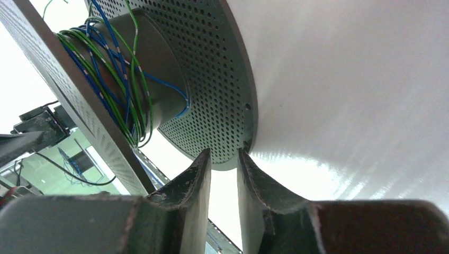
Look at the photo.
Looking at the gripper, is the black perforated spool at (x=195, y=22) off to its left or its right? Left
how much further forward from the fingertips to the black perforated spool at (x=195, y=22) Approx. 3.3 centimeters
